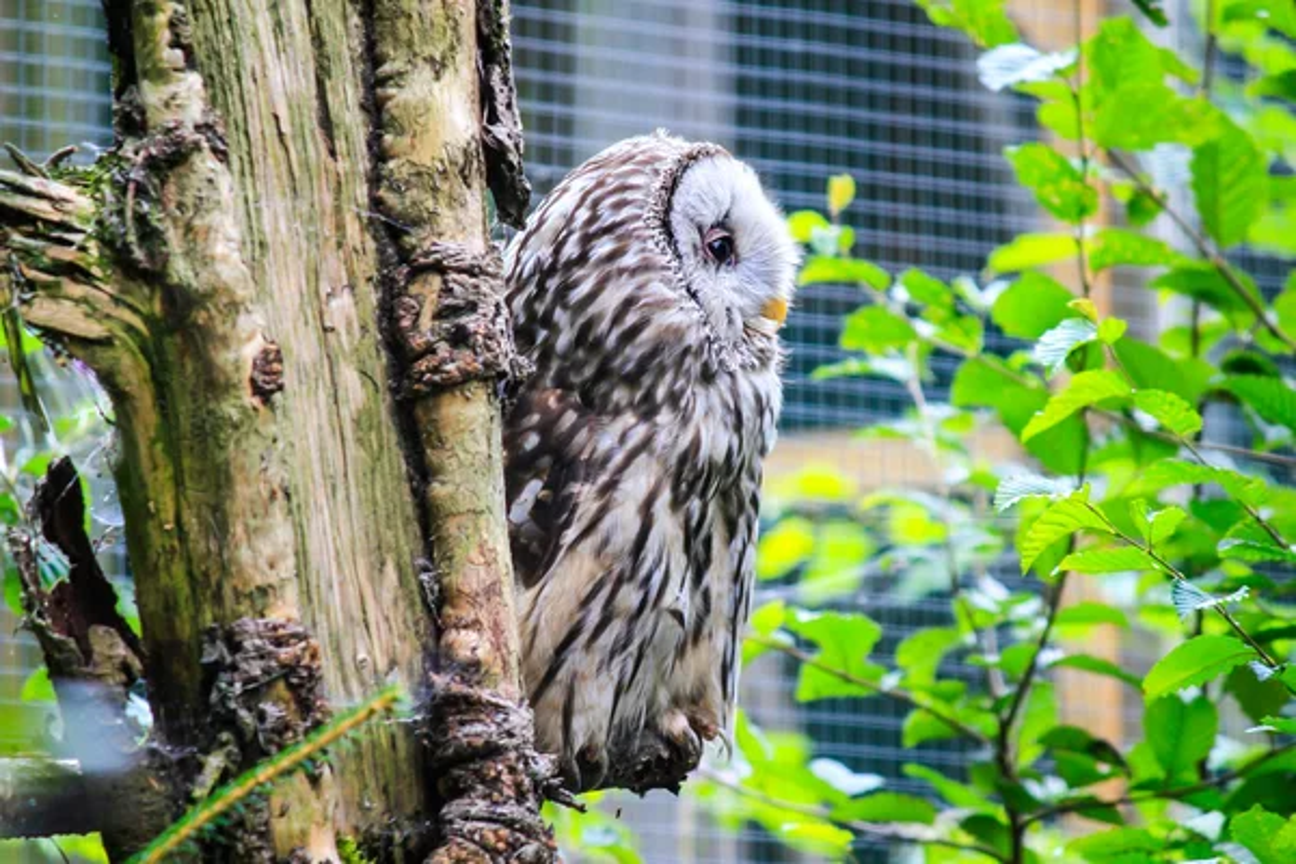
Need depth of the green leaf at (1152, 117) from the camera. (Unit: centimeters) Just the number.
138.0
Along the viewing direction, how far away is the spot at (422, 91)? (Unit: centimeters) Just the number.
108.1
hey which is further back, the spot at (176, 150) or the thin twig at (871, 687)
thin twig at (871, 687)
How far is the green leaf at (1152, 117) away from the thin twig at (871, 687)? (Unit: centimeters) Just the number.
40.8
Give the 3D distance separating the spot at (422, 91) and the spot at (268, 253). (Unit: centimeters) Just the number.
11.4
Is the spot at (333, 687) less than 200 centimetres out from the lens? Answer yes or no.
yes
